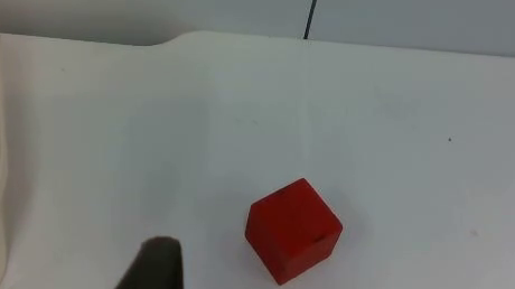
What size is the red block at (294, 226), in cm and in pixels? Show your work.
Physical size ≈ 6.6 cm
Edges: (258, 253), (326, 205)
Size in the image = √((326 - 258)² + (253 - 205)²) = 83 px
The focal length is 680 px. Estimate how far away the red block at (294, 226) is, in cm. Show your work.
Depth = focal length · physical size / size in the image = 680 · 6.6 / 83 = 54.1 cm
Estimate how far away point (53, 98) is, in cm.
63.4
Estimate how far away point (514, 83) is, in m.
0.686
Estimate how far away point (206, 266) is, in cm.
53.1
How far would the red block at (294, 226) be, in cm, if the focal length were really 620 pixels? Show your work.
Depth = focal length · physical size / size in the image = 620 · 6.6 / 83 = 49.3 cm
